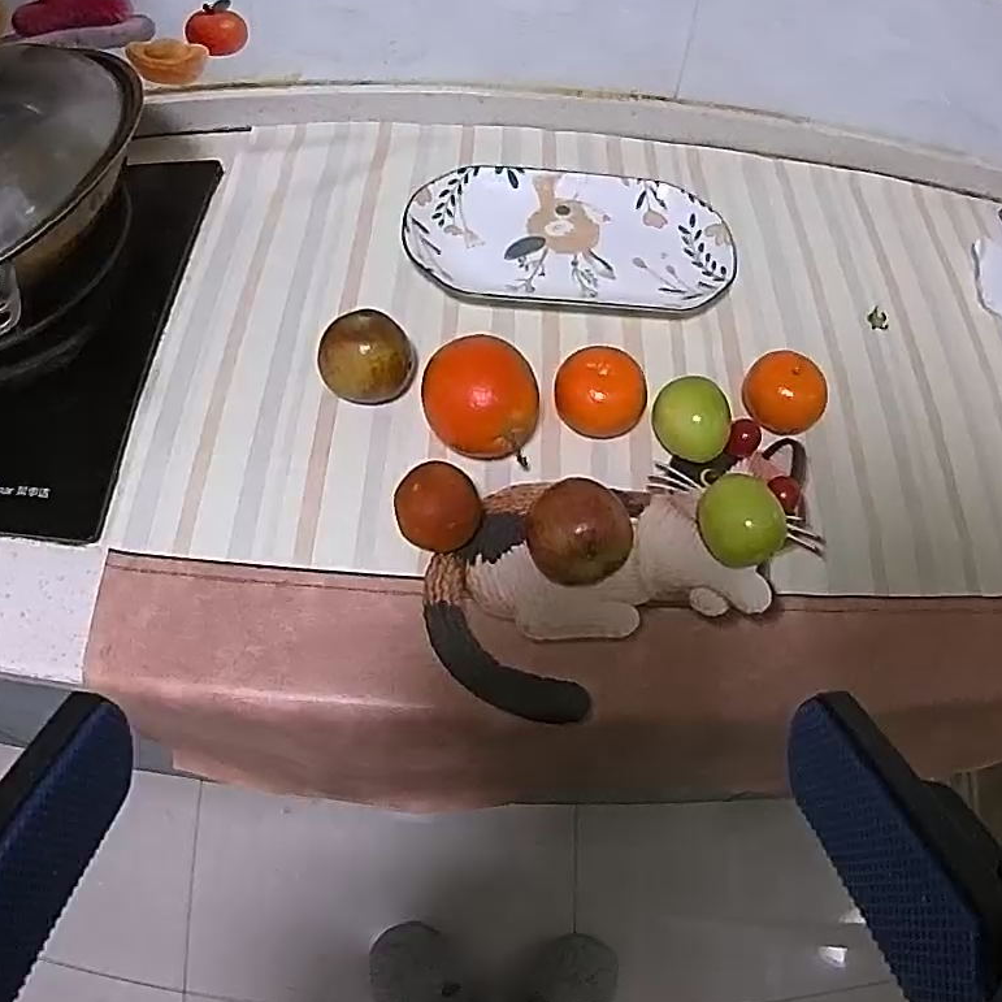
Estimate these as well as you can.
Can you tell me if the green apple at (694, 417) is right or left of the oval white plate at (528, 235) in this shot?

right

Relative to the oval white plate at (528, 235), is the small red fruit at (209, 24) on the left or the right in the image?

left

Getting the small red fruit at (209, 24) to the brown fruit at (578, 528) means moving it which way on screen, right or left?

right

